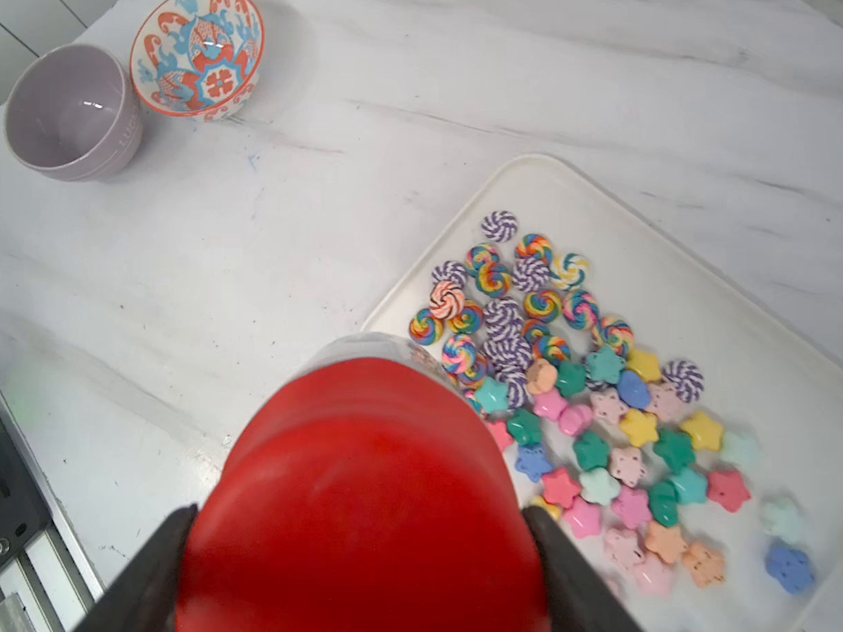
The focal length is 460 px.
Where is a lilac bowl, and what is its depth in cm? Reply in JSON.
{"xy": [71, 109], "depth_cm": 42.4}
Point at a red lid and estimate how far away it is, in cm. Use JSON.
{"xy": [364, 560], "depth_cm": 7.7}
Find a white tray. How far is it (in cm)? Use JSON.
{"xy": [780, 392], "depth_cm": 31.0}
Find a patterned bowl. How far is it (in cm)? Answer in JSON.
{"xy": [199, 46], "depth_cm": 43.7}
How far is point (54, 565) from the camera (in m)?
0.362
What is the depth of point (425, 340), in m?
0.351
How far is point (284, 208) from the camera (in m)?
0.403
